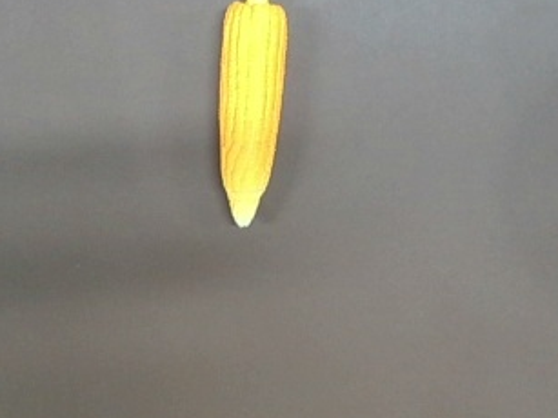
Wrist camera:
> What's the range from the camera to pixel 53,409? Report lengths in millimeters. No need to be exact. Answer in JSON.
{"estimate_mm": 655}
> Compute the depth of pixel 266,262 in camera coordinates. Report lengths in millimeters. No need to be exact. Answer in JSON.
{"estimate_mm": 618}
> What is the distance between pixel 266,262 and pixel 279,242, measured point to point? Report lengths in millimeters. No need to be exact. Answer in JSON.
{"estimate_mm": 21}
> If you measured straight from pixel 446,318 to pixel 120,406 with a ruler, what would you get? Report lengths in millimeters. No need to be exact. Answer in JSON.
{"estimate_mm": 307}
> How far is pixel 135,320 to pixel 220,148? Report lengths in millimeters. No need to be exact. Answer in JSON.
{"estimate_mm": 182}
> Looking at this photo, what's the depth of pixel 220,148? Report lengths in millimeters. No need to be exact. Answer in JSON.
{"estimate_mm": 570}
